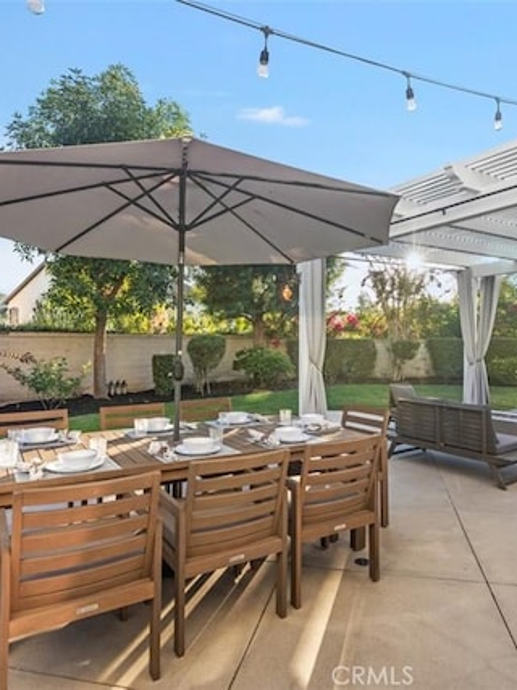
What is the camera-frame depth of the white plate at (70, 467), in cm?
237.1
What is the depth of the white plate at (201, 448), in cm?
273.4
